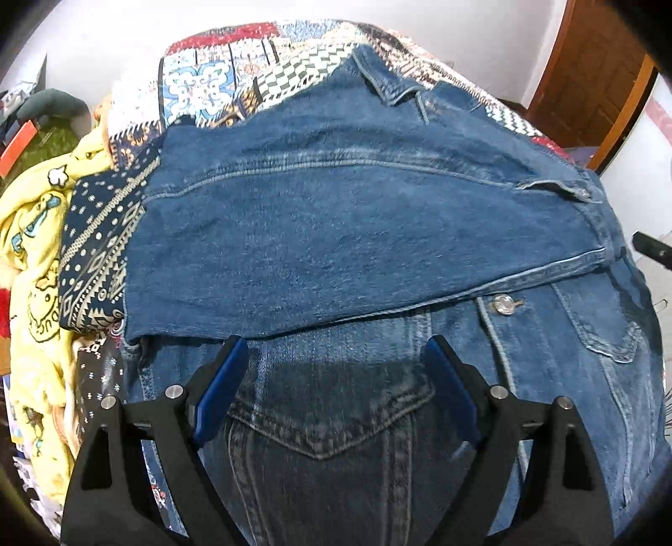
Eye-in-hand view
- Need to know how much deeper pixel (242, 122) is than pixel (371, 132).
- approx. 39 millimeters
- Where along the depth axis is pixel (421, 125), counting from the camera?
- approx. 192 millimeters
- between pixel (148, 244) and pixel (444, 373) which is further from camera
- pixel (148, 244)
